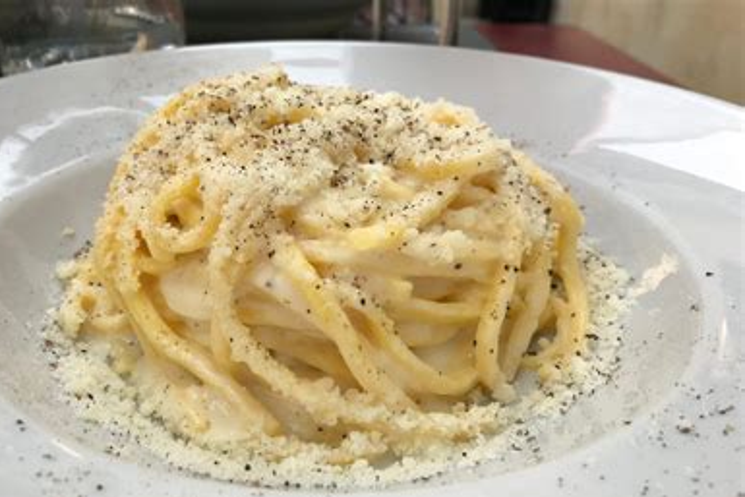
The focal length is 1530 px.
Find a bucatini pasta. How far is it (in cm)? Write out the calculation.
Position in the image: (327, 273)
Edges: (72, 262), (583, 285)
Span in pixels = √((583 - 72)² + (285 - 262)²) = 512 px
Real span ≈ 11.0 cm
Distance = focal length · real span / span in pixels = 1530 · 11.0 / 512 = 32.9 cm
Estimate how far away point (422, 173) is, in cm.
33.5
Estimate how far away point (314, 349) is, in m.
0.328
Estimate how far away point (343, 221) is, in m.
0.319
